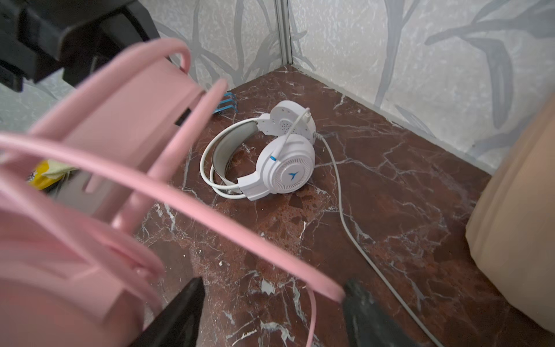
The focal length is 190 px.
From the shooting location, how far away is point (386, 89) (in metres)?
0.437

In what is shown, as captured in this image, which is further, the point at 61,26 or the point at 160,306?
the point at 61,26

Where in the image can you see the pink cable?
[240, 232]

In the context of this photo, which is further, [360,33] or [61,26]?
[360,33]

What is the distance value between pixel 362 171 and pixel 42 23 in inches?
14.84

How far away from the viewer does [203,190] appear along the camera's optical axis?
388 mm

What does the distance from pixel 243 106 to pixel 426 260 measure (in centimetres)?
50.0

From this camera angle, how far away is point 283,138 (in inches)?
11.14

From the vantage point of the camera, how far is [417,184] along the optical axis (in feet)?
1.019

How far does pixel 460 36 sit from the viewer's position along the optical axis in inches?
11.67

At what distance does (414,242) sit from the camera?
261 millimetres

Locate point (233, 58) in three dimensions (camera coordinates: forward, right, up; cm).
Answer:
(64.8, -12.2, 36.1)

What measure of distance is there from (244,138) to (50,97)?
1.725ft

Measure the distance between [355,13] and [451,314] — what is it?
20.39 inches

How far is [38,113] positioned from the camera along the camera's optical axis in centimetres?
51.0

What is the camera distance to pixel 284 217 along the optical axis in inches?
12.53

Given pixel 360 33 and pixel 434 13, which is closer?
pixel 434 13

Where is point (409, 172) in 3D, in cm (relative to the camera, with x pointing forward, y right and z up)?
(32.7, 23.3, 0.4)
